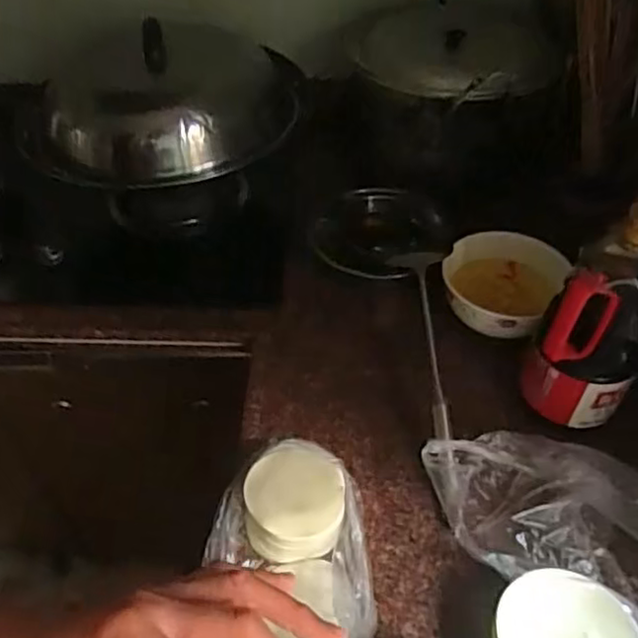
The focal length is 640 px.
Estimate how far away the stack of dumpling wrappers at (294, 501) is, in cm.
59.7
